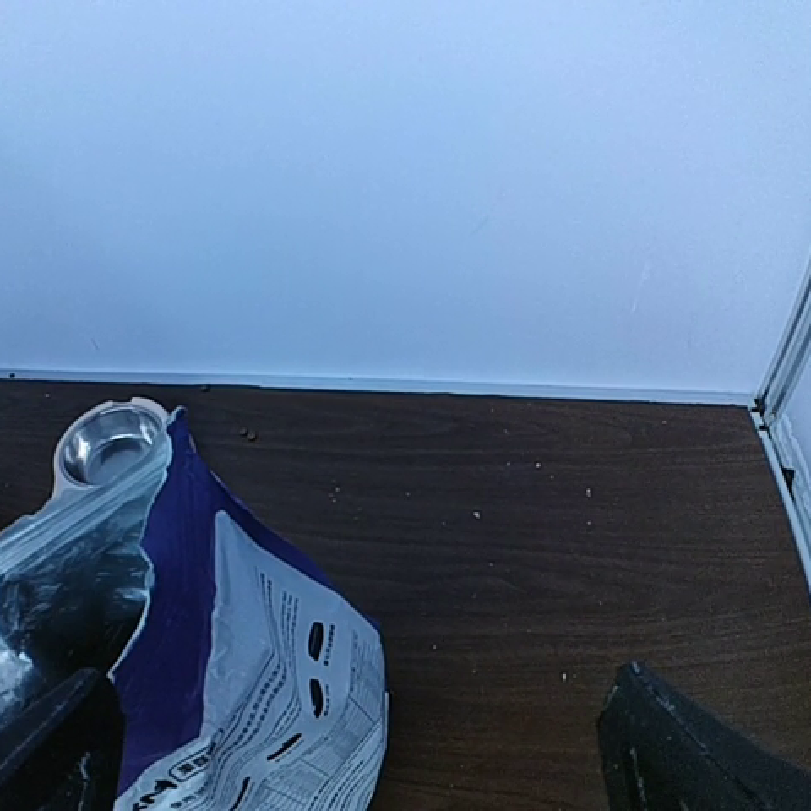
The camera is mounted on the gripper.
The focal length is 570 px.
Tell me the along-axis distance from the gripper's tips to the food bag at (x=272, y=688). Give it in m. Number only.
0.074
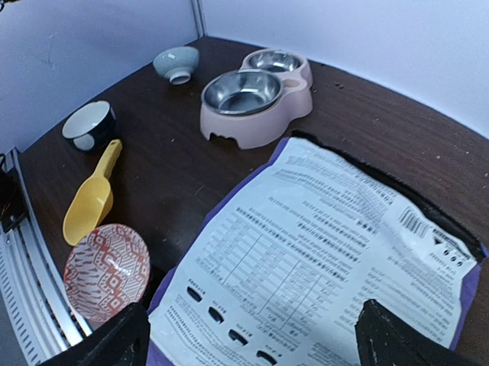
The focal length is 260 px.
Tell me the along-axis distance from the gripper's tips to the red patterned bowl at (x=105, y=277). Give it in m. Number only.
0.138
